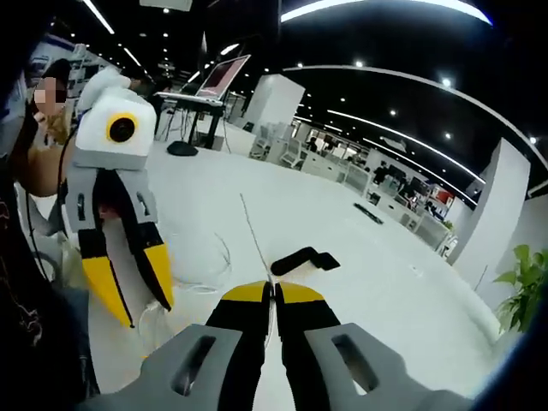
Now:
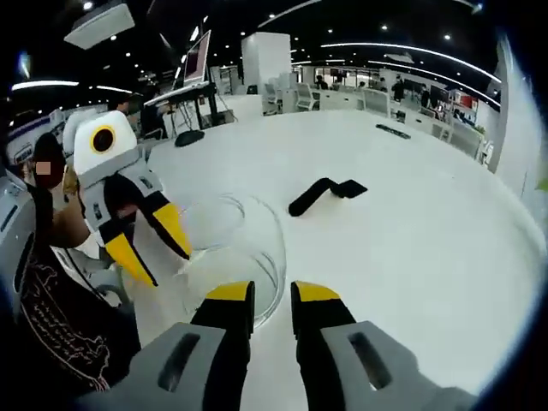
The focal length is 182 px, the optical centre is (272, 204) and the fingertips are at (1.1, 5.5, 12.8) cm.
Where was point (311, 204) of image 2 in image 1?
[294, 267]
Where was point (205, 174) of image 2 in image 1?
[192, 196]
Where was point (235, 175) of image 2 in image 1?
[223, 211]
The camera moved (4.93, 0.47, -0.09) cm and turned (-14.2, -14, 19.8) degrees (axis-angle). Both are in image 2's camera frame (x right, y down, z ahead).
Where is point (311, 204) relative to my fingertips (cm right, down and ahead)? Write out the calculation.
Match in image 1: (294, 267)
Lens distortion: small
Without the rotation = (294, 267) rotated by (14.2, 14, -19.8) degrees = (352, 204)
Shift in x = 352 − 311 = 41 px
Pixels from centre = 352 − 272 = 80 px
Depth = (focal length × move right − pixels from centre × move ahead) / shift = (182 × 4.93 − 80 × (-0.09)) / 41 = (897.26 − (-7.2)) / 41 = 904.46 / 41 = 22.1 cm
Right of the camera = (x − centre x) × depth / focal length = (311 − 272) × 22.1 / 182 = 4.7 cm
Down from the camera = (y − centre y) × depth / focal length = (204 − 204) × 22.1 / 182 = 0.0 cm
Offset = (right, down, depth) − fingertips = (4.7, 0.0, 22.1) − (1.1, 5.5, 12.8) = (3.6, -5.5, 9.3) cm
If I closed now, would that point be between the fingertips? no
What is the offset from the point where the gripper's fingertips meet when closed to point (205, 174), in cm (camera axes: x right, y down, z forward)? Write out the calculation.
Match in image 1: (192, 196)
Lens distortion: small
Without the rotation = (192, 196) rotated by (14.2, 14, -19.8) degrees = (233, 172)
Shift in x = 233 − 205 = 28 px
Pixels from centre = 233 − 272 = -39 px
Depth = (focal length × move right − pixels from centre × move ahead) / shift = (182 × 4.93 − (-39) × (-0.09)) / 28 = (897.26 − 3.51) / 28 = 893.75 / 28 = 31.9 cm
Right of the camera ≈ -12.6 cm
Down from the camera ≈ -5.7 cm
Offset = (right, down, depth) − fingertips = (-12.6, -5.7, 31.9) − (1.1, 5.5, 12.8) = (-13.7, -11.2, 19.1) cm
If I closed now, would that point be between the fingertips? no
